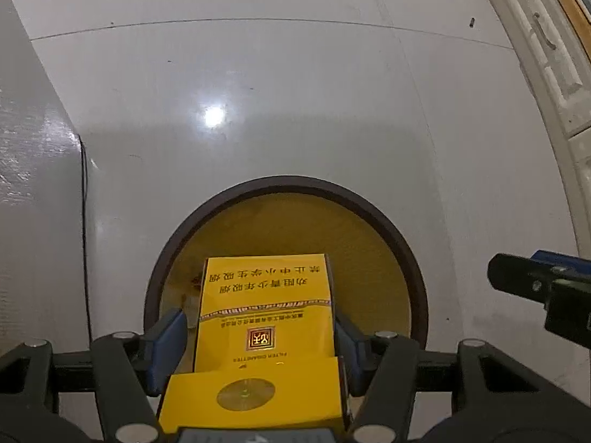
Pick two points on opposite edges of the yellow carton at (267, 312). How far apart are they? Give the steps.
Actual size ≈ 5.0 cm
Edge pixels: (199, 315), (332, 310)
Apparent size = √((332 − 199)² + (315 − 310)²) = 133 px
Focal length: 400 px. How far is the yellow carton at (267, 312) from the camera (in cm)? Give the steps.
Depth = focal length × actual size / apparent size = 400 × 5.0 / 133 = 15.0 cm
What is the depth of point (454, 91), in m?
0.74
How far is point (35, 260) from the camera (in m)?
0.32
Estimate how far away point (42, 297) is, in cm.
32.7
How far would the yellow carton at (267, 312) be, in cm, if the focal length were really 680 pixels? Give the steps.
Depth = focal length × actual size / apparent size = 680 × 5.0 / 133 = 25.6 cm
